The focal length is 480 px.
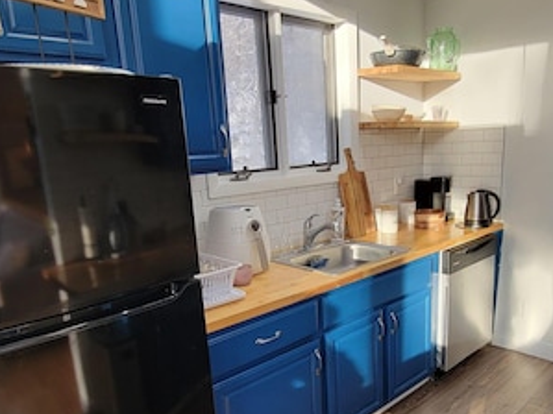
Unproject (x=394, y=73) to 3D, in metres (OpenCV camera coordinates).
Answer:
(0.70, -0.75, 2.88)

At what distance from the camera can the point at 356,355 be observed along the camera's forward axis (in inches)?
87.5

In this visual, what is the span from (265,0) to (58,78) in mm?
1641

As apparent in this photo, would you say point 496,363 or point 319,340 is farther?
point 496,363

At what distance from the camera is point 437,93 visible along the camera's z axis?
335 cm

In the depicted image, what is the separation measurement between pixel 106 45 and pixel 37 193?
2.55 ft

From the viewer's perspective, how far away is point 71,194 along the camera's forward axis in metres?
1.17

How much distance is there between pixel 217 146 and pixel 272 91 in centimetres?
78

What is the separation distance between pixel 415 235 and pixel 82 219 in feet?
7.17

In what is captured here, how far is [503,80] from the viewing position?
9.87 ft

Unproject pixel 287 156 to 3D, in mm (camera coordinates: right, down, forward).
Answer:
(77, -259, 2760)

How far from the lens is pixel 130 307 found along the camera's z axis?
127 centimetres

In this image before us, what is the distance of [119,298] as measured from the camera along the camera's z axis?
1.25 metres

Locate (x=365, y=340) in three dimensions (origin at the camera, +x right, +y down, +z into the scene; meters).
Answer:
(0.44, 0.66, 2.26)

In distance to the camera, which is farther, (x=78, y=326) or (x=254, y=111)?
(x=254, y=111)

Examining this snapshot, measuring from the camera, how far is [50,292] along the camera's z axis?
3.75ft

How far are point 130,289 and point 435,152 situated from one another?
2659 millimetres

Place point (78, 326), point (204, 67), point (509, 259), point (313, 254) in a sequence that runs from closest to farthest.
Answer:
1. point (78, 326)
2. point (204, 67)
3. point (313, 254)
4. point (509, 259)

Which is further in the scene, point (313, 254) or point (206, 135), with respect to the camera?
point (313, 254)

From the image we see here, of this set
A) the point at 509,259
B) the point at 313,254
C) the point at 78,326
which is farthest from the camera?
the point at 509,259

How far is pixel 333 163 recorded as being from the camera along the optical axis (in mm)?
2967

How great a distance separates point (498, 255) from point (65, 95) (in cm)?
280

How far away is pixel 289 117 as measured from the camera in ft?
9.26
